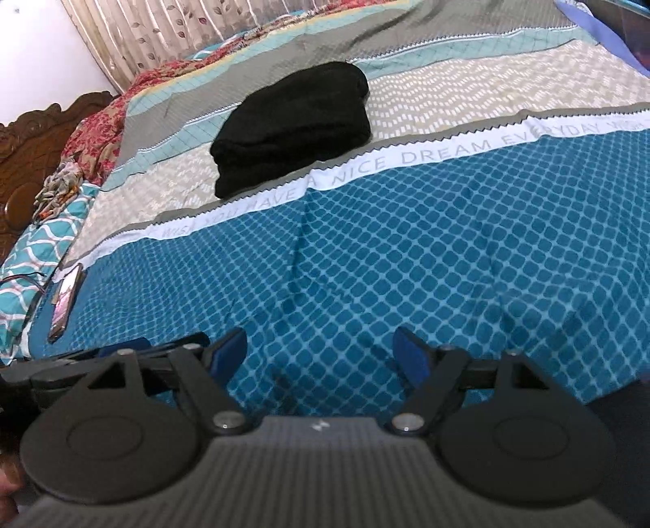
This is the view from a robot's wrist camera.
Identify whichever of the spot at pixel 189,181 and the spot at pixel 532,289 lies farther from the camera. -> the spot at pixel 189,181
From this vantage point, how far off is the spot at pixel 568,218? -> 15.4cm
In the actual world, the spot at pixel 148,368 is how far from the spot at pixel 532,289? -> 18.7cm
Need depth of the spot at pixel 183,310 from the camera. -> 26.3cm
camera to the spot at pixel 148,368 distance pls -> 8.1cm
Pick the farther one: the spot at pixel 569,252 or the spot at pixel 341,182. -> the spot at pixel 341,182
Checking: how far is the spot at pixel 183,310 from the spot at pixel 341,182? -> 19.7cm
